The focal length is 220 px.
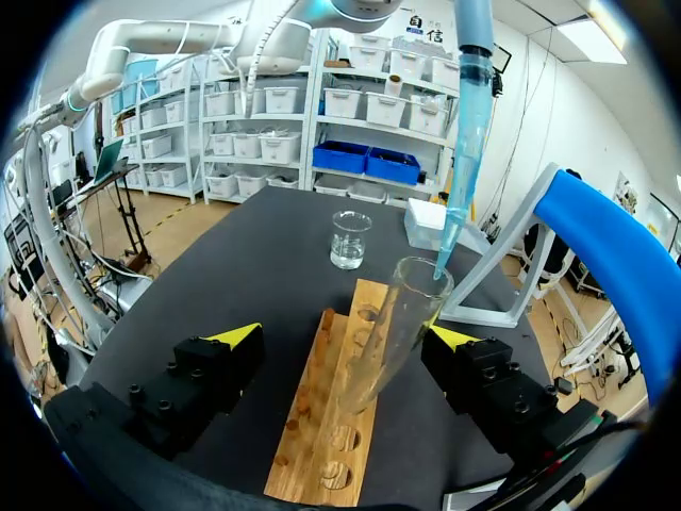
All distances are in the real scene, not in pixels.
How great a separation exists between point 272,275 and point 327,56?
1880 millimetres

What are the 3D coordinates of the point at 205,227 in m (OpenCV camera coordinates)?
(-1.274, -0.196, 1.770)

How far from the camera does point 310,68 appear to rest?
4.244 feet

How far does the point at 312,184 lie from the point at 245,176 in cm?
69.7

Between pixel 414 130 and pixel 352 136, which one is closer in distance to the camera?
pixel 414 130

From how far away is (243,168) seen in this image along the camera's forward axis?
7.074 ft

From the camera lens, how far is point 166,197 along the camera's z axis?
2.20m

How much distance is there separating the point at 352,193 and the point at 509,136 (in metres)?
1.78

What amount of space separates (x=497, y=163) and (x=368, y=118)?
1.48 m

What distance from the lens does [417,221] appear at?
17.57 inches

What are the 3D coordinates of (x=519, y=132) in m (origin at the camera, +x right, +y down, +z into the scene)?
(1.826, -1.213, 1.571)

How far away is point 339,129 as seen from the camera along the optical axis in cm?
202.8

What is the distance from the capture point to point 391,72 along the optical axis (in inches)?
50.27

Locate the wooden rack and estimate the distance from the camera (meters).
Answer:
(318, 435), 0.110 meters

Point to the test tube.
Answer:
(396, 331)

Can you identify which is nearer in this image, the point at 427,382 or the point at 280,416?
the point at 280,416

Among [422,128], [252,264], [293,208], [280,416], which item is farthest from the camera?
[422,128]

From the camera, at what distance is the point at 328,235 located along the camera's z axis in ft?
1.55

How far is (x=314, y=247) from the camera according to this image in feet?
1.42
